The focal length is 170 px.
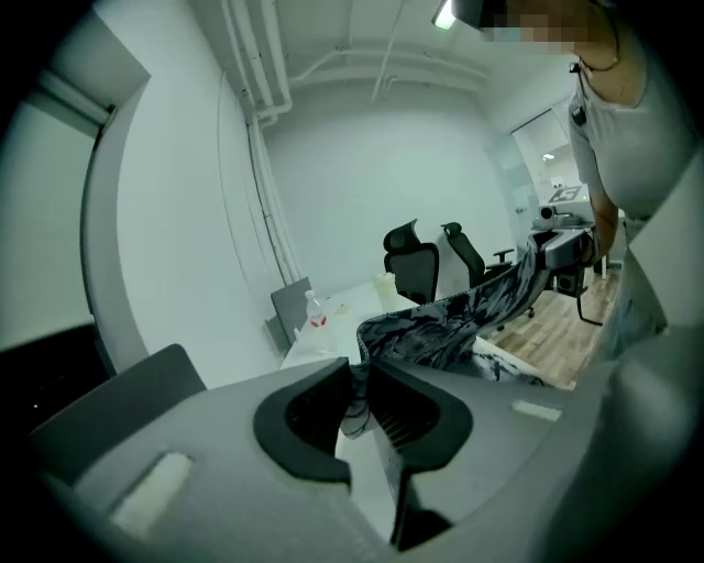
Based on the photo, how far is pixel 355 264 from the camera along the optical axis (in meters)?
1.686

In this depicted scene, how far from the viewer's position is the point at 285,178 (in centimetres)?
151.2

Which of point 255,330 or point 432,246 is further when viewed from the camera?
point 432,246

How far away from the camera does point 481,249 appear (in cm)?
186.1

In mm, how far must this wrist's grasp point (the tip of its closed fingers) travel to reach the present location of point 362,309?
806

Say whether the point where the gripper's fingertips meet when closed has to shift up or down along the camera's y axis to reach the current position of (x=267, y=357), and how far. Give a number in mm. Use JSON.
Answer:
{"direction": "down", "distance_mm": 270}

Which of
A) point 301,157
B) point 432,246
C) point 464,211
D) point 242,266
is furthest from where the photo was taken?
point 464,211

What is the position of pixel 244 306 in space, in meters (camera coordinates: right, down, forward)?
(-0.420, 0.103, 0.574)

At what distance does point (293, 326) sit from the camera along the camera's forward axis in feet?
2.400

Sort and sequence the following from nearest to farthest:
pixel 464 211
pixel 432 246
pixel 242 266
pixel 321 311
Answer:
pixel 321 311, pixel 242 266, pixel 432 246, pixel 464 211

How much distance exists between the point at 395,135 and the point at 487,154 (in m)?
1.556

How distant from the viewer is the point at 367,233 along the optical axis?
5.512 ft

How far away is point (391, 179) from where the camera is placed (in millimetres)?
1646

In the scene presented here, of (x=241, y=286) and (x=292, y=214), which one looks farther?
(x=292, y=214)

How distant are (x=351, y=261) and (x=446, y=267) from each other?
1.123m

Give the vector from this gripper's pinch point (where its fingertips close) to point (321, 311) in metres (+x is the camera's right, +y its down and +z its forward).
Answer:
(-0.110, 0.050, 0.417)

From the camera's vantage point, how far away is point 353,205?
5.379 ft

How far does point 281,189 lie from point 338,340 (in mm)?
1626

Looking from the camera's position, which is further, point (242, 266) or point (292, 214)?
point (292, 214)

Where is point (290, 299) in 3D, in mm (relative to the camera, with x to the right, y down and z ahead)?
(-310, 99, 793)

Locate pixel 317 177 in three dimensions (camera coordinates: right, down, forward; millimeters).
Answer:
(-377, -1078, 1565)

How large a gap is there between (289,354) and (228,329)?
0.257 meters

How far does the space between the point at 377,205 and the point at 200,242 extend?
161.0cm

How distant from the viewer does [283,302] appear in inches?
27.25

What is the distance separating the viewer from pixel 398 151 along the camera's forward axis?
1.613m

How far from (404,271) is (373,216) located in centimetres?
89.0

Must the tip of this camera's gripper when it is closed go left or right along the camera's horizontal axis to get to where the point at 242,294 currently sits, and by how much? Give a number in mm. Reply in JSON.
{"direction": "left", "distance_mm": 448}
